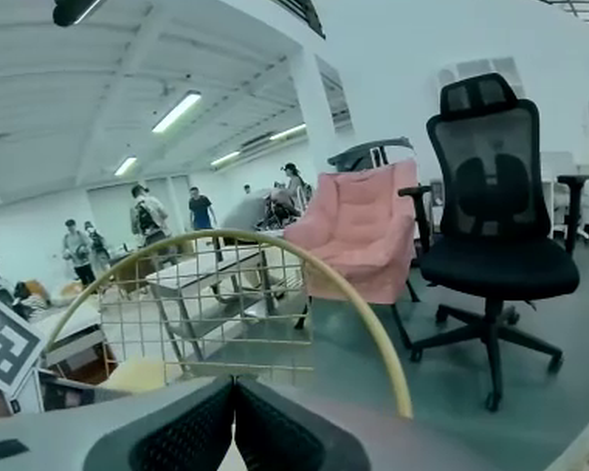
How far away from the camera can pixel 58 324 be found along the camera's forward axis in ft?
0.833

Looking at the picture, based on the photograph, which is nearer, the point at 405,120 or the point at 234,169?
the point at 405,120

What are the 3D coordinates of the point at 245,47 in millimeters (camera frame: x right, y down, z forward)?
(-469, -2306, 2402)

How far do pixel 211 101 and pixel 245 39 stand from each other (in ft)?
4.993

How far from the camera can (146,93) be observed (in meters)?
2.488

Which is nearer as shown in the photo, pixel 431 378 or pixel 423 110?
pixel 431 378

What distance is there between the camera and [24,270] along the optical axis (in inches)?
105.68

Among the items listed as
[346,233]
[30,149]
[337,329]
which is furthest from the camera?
[30,149]

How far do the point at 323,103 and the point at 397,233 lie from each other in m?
2.150

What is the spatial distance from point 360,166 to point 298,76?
1446 millimetres

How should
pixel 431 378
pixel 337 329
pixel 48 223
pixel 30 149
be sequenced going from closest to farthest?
pixel 431 378 → pixel 337 329 → pixel 30 149 → pixel 48 223

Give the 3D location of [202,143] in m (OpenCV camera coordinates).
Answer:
(-1.935, -2.072, 4.669)

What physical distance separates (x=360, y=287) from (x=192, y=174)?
4816 mm

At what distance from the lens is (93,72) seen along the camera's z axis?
1613 mm

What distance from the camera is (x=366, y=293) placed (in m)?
1.100

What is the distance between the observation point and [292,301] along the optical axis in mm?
1746

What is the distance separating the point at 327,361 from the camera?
3.412 feet

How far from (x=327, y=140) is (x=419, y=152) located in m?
1.185

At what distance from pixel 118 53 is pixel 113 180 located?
348.0 cm

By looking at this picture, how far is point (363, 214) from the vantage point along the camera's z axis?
4.858ft

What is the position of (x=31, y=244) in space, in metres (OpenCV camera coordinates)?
(-5.270, 0.043, 2.861)

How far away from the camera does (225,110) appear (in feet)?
12.188

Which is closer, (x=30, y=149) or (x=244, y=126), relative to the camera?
(x=30, y=149)
